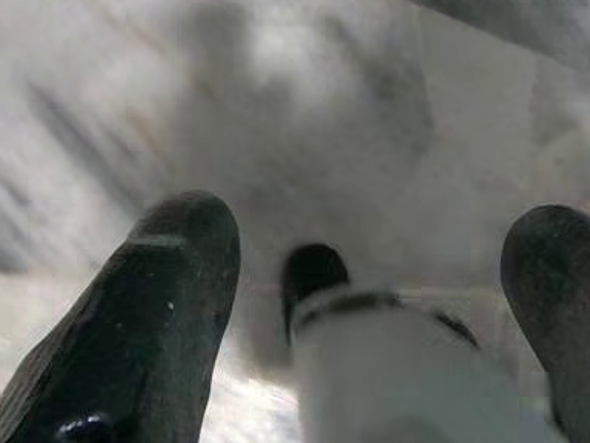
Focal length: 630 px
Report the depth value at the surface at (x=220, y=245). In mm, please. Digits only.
92

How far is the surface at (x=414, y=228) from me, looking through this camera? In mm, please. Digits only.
653

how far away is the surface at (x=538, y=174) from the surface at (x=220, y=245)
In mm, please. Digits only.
642

